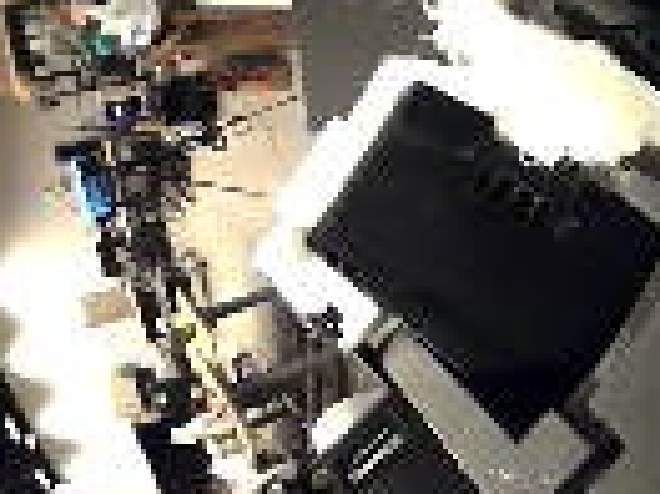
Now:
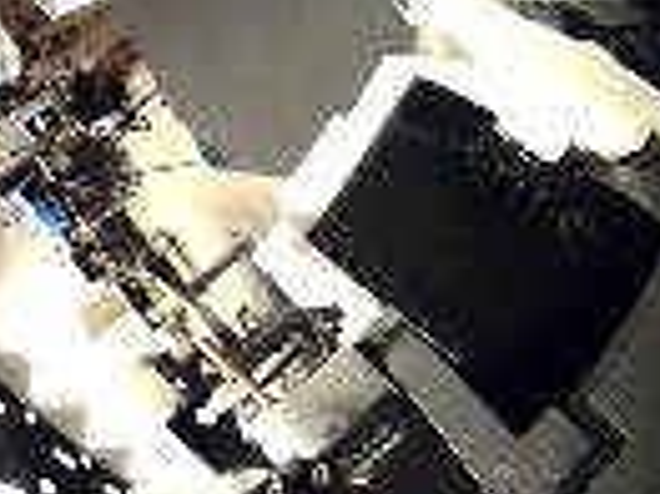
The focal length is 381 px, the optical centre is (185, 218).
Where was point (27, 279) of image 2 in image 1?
[47, 250]
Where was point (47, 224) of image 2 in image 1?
[89, 204]
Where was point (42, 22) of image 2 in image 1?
[190, 7]
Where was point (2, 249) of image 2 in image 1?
[36, 213]
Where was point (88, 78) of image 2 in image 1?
[184, 82]
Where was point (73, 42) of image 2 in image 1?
[207, 37]
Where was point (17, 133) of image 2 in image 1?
[94, 111]
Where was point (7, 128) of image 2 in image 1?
[87, 103]
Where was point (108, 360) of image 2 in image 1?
[92, 354]
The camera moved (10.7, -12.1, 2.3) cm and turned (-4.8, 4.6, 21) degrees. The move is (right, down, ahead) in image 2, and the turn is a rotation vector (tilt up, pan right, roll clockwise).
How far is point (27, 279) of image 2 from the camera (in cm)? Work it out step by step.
In image 1: (47, 250)
Lens distortion: too large to triangulate
Estimated depth ≈ 561.8 cm
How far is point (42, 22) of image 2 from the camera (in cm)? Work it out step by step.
In image 1: (190, 7)
Lens distortion: too large to triangulate
Estimated depth ≈ 112.9 cm
